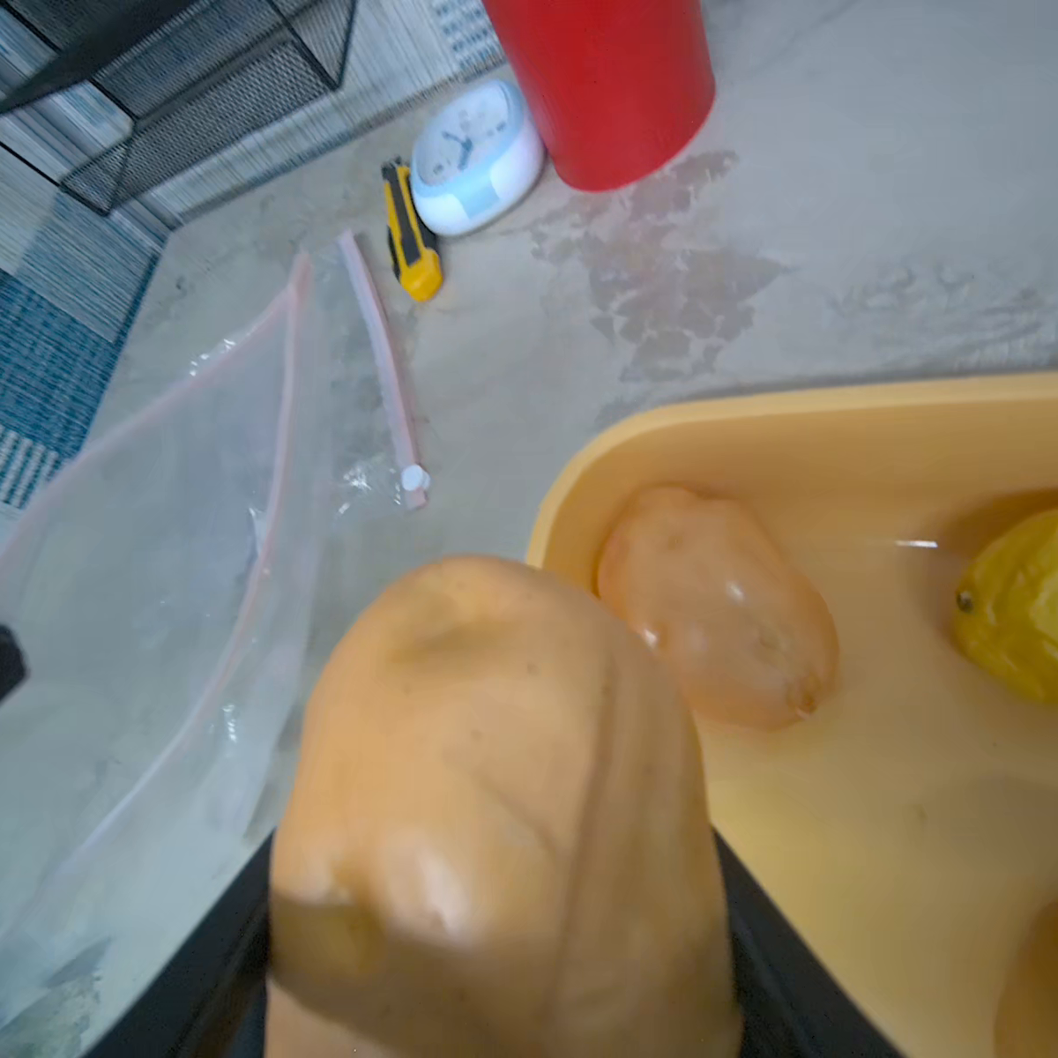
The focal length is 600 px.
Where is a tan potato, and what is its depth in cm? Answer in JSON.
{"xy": [495, 789], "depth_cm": 6.9}
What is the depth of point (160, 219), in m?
0.721
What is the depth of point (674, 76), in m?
0.335
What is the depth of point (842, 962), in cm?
6.6
